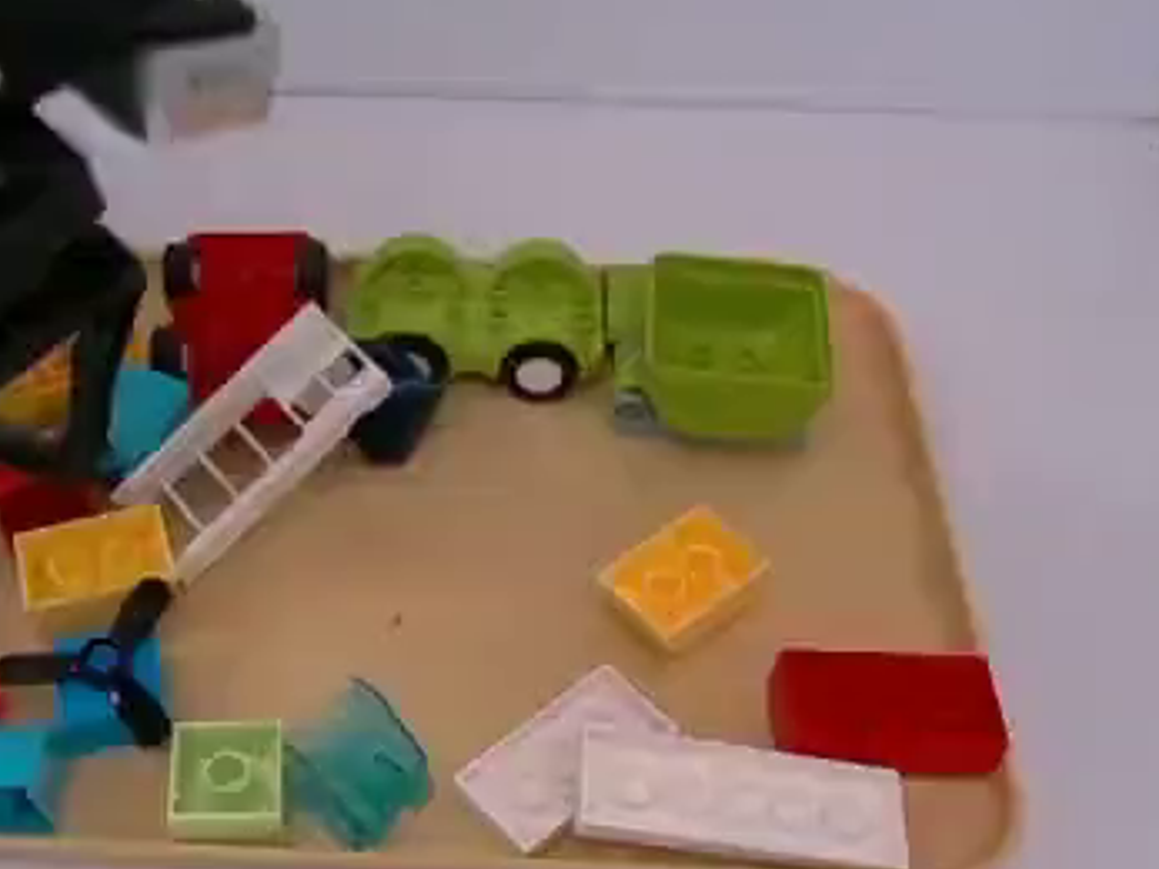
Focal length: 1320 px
Input: For a two-finger grasp, how wide is the green block seen at (225, 763)? No need to be exact. Don't use digits.
Output: Three centimetres
Input: For a two-finger grasp, how wide is the red block seen at (886, 710)? No need to be exact. Don't use digits.
Output: Three centimetres
Input: I need to know which is nearer the camera, the green block seen at (225, 763) or the wooden tray.
Output: The green block
Input: Let me know the depth of the small yellow block seen at (686, 576). No need to be exact. Don't use digits.
Output: Forty-three centimetres
